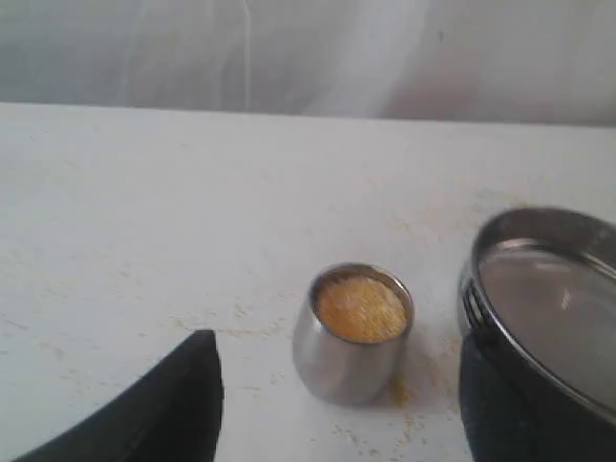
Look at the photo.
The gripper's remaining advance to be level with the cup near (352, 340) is 14.9 cm.
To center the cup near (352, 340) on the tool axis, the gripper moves 0.8 cm to the right and 8.9 cm down.
